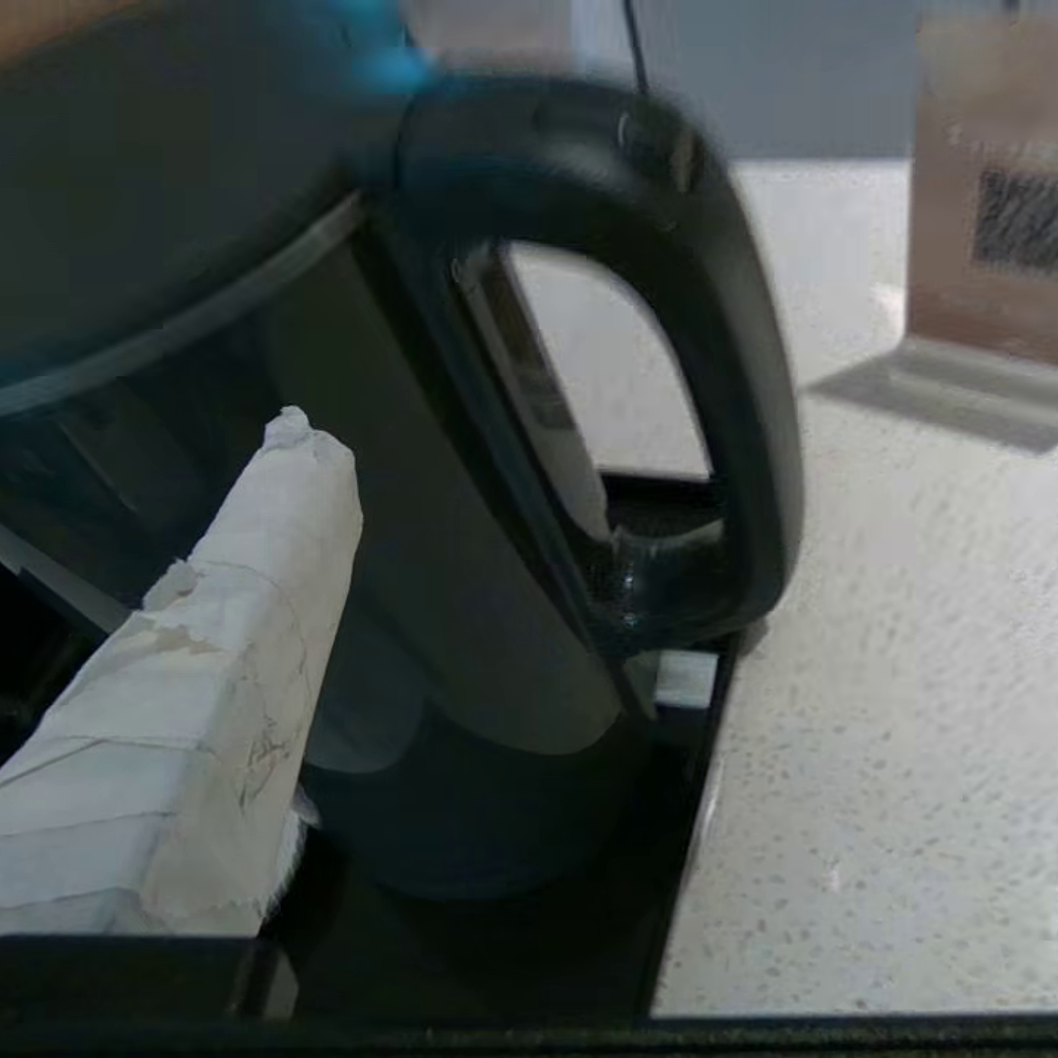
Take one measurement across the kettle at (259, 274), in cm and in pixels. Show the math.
Actual size: about 21.0 cm
Opposite edges: (10, 67), (698, 639)
Size in the image = sqrt((698 - 10)^2 + (639 - 67)^2) = 895 px
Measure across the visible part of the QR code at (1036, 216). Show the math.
Actual size: about 3.8 cm
Opposite edges: (1029, 271), (1042, 176)
Size in the image = sqrt((1042 - 1029)^2 + (271 - 176)^2) = 96 px
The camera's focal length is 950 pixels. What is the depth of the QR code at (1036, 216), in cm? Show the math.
Distance = focal length * actual size / size in the image = 950 * 3.8 / 96 = 37.6 cm
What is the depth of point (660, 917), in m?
0.30
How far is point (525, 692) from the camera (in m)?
0.26
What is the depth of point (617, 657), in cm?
27.9
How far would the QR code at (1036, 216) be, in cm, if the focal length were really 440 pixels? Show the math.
Distance = focal length * actual size / size in the image = 440 * 3.8 / 96 = 17.4 cm
